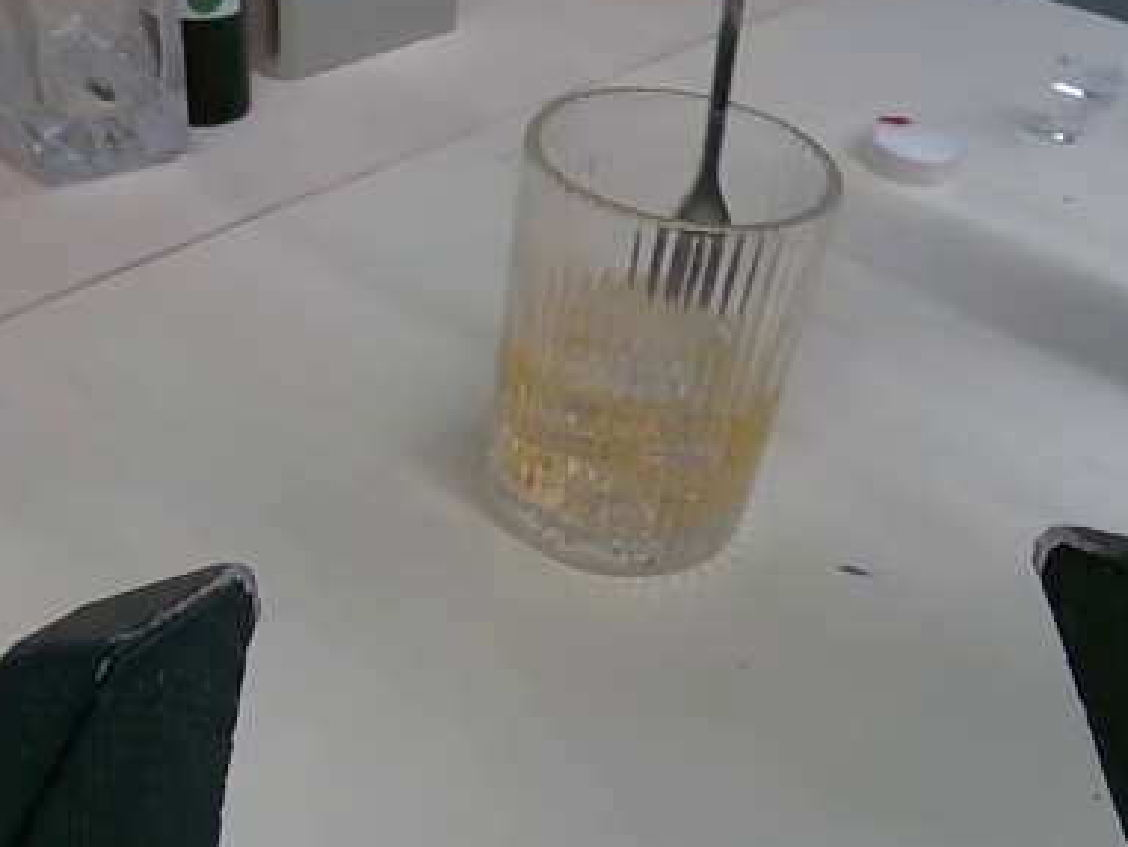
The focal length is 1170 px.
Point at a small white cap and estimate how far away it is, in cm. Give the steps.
Pixel: (907, 152)
Edges: (869, 135), (953, 172)
Apparent size = √((953 - 869)² + (172 - 135)²) = 92 px
True size ≈ 3.7 cm
Depth = focal length · true size / apparent size = 1170 · 3.7 / 92 = 47.1 cm
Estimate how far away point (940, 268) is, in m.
0.419
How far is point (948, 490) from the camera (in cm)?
32.3
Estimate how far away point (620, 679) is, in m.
0.261
